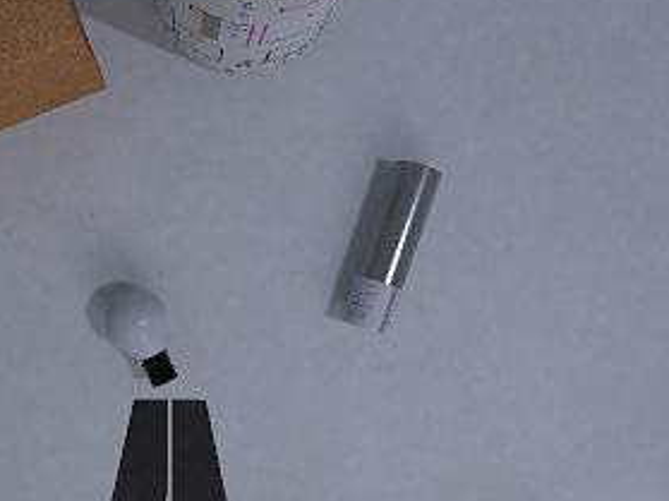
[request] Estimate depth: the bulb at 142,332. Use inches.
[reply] Around 11.0 inches.
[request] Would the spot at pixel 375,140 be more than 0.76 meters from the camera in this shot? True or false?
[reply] false
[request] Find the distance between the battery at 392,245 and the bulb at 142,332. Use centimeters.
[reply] Roughly 10.0 centimeters.
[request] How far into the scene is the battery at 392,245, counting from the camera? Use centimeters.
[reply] The depth is 30.4 centimeters.
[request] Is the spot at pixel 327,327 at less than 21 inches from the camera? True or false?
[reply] true
